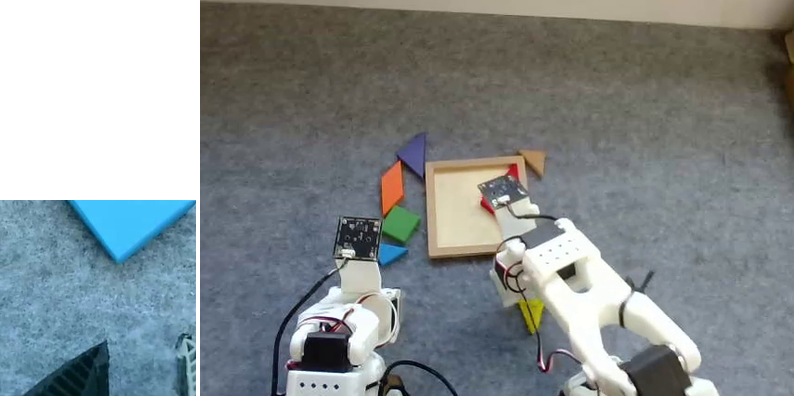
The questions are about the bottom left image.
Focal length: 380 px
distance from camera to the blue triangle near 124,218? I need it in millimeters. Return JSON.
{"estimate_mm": 121}
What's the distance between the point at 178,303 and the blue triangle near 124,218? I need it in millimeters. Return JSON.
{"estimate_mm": 34}
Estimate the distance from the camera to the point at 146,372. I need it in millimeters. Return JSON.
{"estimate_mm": 125}
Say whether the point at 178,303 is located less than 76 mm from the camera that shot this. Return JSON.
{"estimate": false}
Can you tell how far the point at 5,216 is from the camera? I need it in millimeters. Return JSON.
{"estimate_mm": 132}
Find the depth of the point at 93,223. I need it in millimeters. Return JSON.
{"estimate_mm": 122}
